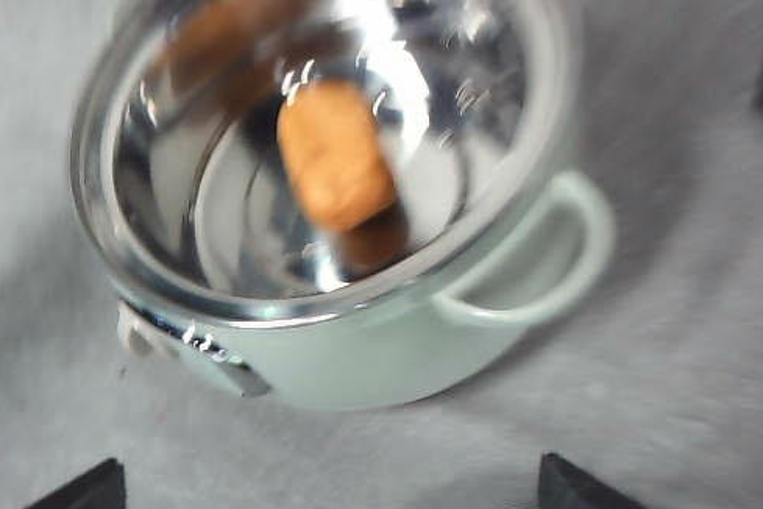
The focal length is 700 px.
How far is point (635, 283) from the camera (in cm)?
37.2
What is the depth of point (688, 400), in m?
0.341
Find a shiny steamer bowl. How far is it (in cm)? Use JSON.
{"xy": [457, 35], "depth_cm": 34.8}
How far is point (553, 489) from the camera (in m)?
0.117
